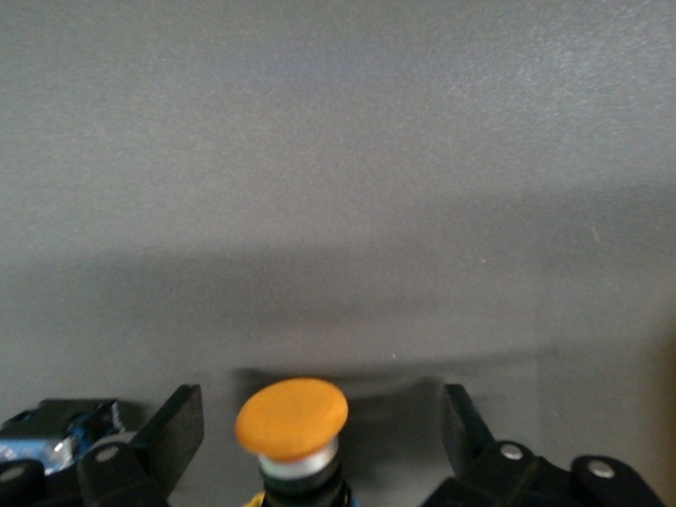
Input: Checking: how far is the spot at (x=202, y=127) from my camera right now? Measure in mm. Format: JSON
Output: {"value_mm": 146}
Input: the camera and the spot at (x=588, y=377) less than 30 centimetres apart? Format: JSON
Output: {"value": true}
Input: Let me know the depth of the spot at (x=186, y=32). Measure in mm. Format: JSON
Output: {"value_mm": 140}
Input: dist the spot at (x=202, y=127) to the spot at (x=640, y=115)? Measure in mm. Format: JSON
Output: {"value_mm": 149}
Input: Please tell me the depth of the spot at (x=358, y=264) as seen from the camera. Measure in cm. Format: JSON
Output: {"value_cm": 15.0}
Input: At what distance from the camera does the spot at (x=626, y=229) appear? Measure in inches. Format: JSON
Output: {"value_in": 5.5}
